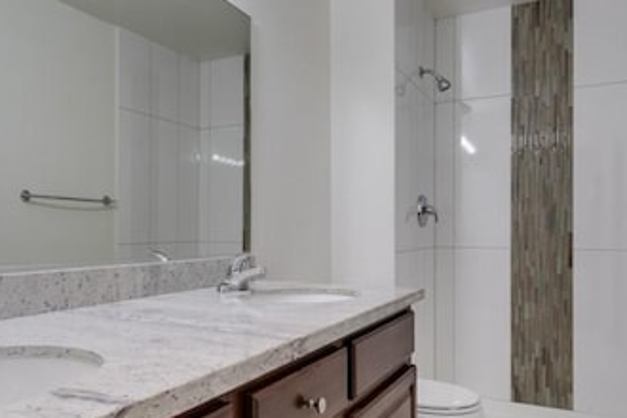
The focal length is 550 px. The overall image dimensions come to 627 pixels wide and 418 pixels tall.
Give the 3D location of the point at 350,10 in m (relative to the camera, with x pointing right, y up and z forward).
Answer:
(0.15, 0.90, 2.56)

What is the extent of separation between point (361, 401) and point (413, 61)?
6.31ft

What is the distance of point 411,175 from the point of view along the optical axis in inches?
106

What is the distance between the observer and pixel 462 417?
1.97 metres

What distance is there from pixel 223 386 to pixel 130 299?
0.74 metres

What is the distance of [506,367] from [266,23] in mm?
2168

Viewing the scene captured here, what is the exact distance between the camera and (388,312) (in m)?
1.36

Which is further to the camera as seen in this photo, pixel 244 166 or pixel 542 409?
pixel 542 409

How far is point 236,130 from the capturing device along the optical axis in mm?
1858

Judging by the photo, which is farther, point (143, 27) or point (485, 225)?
point (485, 225)

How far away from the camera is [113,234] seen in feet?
4.40

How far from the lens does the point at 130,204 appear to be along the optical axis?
4.67 ft

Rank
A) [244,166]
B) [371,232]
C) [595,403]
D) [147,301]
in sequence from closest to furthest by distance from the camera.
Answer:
[147,301], [244,166], [371,232], [595,403]

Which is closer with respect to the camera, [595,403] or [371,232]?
[371,232]

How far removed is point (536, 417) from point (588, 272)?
0.76 metres

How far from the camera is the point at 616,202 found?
2.90 m

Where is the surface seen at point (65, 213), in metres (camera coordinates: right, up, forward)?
(-0.57, -0.01, 1.20)

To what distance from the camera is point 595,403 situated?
290cm

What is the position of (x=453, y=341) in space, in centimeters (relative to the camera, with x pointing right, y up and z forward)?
(75, -73, 313)

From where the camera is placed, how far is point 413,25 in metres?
2.77

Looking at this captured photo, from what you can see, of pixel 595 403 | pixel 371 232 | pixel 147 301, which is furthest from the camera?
pixel 595 403

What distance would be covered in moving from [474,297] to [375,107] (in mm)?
1295

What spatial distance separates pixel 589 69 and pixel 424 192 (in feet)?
3.34
